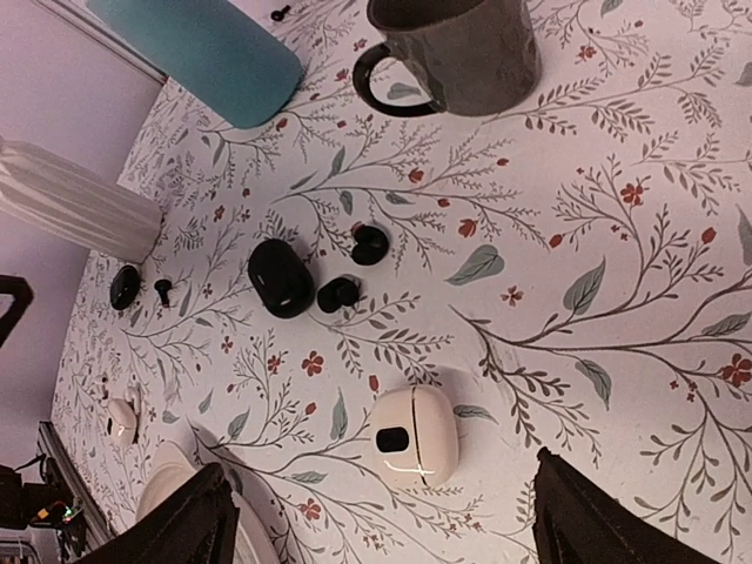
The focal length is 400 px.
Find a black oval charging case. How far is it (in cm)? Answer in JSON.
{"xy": [280, 276], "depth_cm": 26.1}
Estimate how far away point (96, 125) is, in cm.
59.4
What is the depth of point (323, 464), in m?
0.228
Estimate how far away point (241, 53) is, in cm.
30.4
